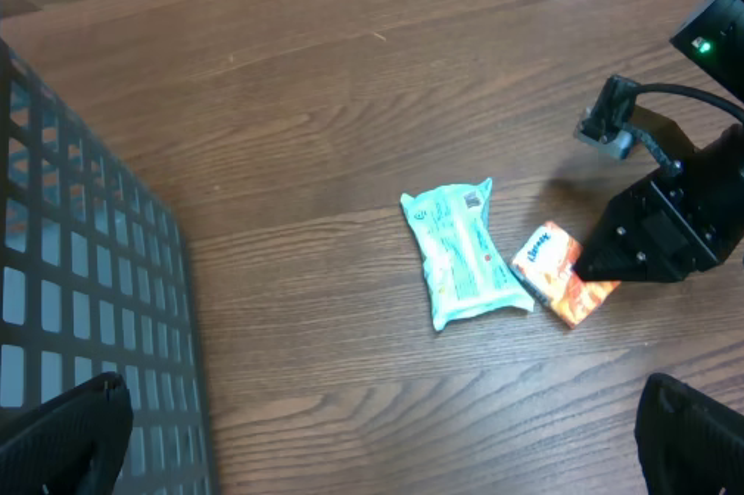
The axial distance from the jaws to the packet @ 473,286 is 26.1 cm.
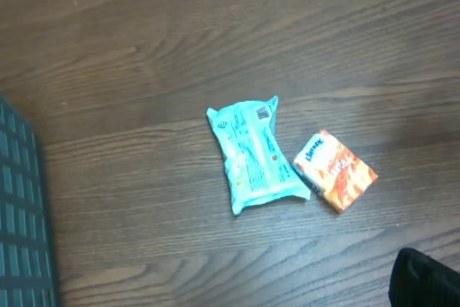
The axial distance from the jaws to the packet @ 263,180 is 26.1 cm.
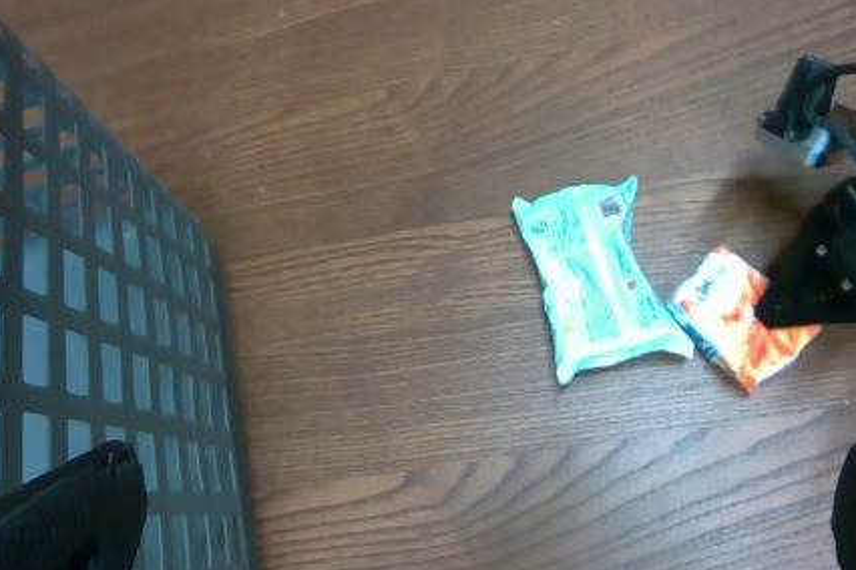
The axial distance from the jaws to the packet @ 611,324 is 26.1 cm.
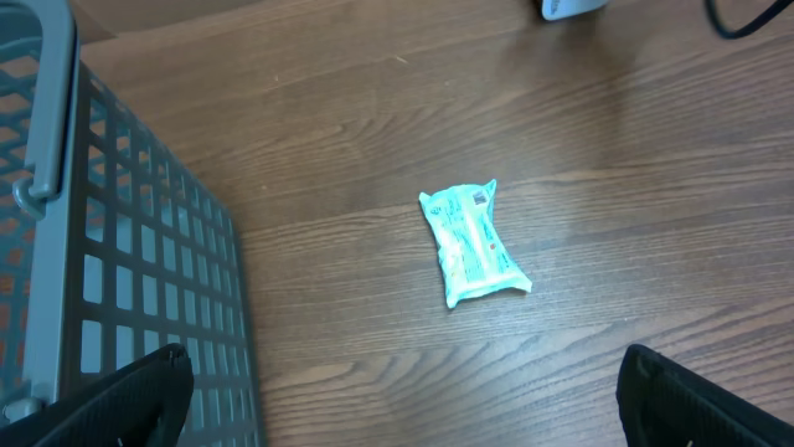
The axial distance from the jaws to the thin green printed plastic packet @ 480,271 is 26.1 cm.
